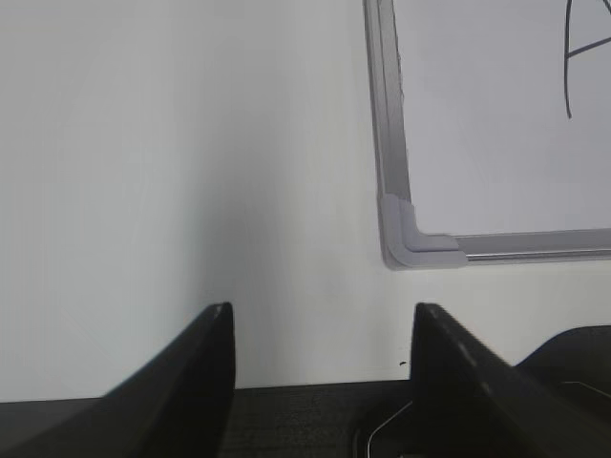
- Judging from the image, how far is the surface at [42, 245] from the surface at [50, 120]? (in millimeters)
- As the crow flies, the surface at [42, 245] to the surface at [50, 120] is 92 mm.
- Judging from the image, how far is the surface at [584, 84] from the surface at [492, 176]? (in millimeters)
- As the crow flies, the surface at [584, 84] to the surface at [492, 176] is 93 mm.
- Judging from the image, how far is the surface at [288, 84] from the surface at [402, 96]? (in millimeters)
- As the crow flies, the surface at [288, 84] to the surface at [402, 96] is 82 mm.
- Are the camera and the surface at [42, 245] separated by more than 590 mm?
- no
